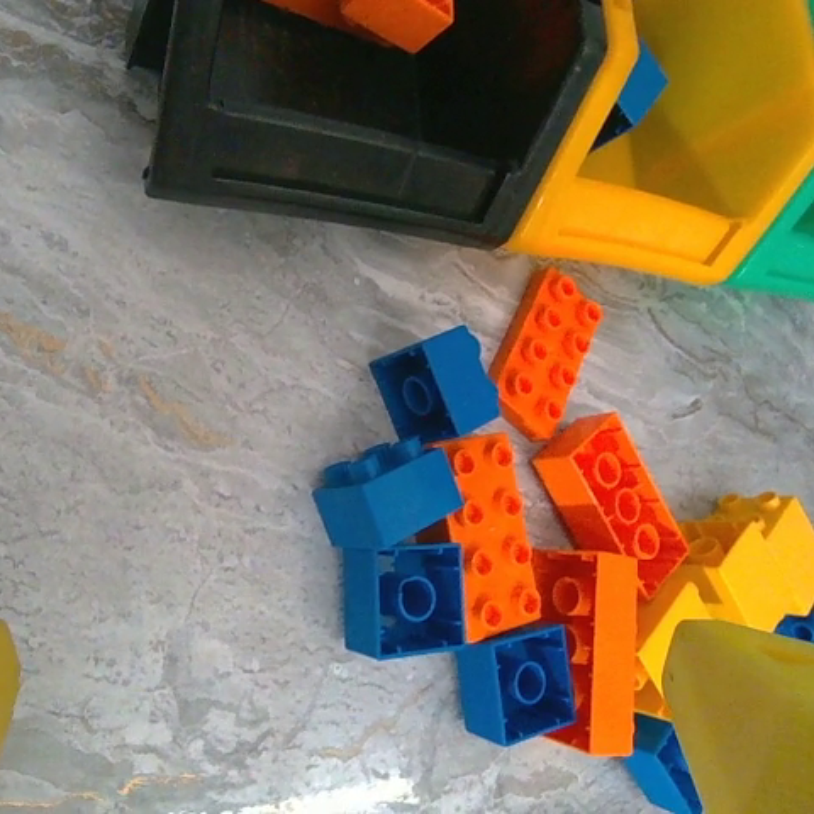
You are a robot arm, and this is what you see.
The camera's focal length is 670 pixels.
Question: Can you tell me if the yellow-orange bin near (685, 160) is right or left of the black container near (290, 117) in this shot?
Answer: right

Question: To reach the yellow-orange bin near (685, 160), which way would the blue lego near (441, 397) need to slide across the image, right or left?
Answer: right

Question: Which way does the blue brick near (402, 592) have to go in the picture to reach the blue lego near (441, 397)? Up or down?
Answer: up

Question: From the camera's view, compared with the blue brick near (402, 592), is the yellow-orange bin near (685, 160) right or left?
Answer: right

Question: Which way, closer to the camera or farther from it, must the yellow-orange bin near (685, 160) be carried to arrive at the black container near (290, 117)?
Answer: closer

